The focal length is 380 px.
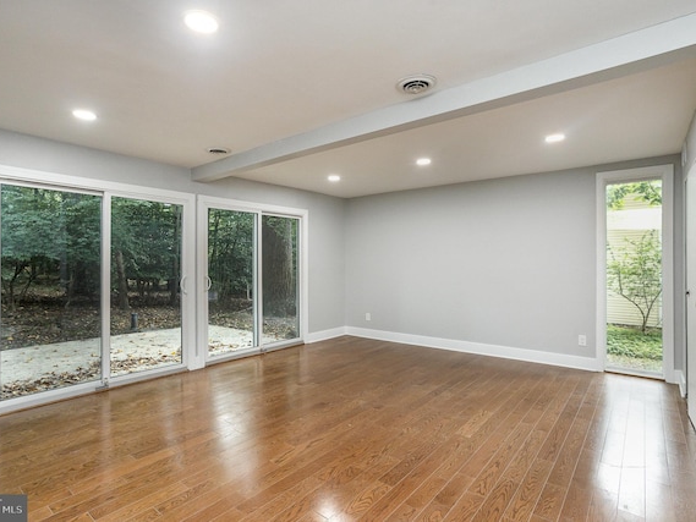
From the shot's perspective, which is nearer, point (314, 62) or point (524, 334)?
point (314, 62)

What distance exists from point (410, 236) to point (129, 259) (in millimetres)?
3964

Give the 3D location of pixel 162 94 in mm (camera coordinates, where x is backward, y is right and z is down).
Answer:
(-2575, -1275, -1138)

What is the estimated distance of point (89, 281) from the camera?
12.4 feet

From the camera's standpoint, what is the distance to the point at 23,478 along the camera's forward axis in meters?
2.22

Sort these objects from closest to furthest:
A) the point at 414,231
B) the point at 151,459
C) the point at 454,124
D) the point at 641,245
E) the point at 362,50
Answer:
1. the point at 362,50
2. the point at 151,459
3. the point at 454,124
4. the point at 641,245
5. the point at 414,231

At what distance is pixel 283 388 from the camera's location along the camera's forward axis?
3913mm

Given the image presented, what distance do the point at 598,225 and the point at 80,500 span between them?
5357mm

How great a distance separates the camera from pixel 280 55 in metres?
2.10

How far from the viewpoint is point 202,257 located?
4.69m

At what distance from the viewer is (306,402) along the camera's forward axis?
352 cm

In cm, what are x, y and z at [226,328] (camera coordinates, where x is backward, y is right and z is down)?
(-508, -163, 90)

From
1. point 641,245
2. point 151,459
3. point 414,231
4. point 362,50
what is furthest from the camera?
point 414,231

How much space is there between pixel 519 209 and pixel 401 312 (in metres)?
2.32

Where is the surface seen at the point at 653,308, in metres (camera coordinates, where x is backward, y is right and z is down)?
(-4.41, 3.41, 0.53)

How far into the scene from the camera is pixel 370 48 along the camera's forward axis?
6.70 ft

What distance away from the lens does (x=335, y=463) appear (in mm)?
2450

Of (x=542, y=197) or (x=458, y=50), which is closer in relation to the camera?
(x=458, y=50)

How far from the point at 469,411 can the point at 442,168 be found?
275 cm

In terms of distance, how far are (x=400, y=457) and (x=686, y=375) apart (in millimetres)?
3032

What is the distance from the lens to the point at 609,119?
310cm

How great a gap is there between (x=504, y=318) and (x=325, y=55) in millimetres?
4292

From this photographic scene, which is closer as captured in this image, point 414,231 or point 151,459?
point 151,459
